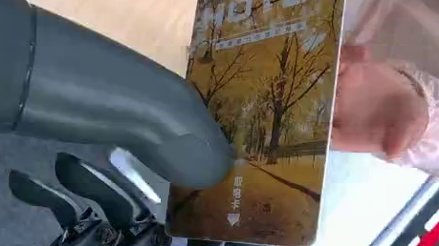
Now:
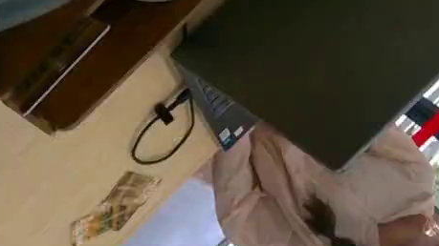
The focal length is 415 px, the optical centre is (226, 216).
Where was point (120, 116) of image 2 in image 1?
out of view
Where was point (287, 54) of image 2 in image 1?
out of view
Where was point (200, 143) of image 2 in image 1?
out of view
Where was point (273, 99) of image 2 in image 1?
out of view
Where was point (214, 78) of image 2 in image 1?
out of view
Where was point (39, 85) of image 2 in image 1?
out of view
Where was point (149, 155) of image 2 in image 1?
out of view
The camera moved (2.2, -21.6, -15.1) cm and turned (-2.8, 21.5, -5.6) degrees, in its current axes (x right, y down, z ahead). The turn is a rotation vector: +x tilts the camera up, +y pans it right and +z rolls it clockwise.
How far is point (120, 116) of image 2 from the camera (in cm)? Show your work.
In image 1: out of view, so can't triangulate
Depth by eye ≈ 45.0 cm
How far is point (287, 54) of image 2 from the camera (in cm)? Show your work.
In image 1: out of view, so can't triangulate
Depth by eye ≈ 34.3 cm
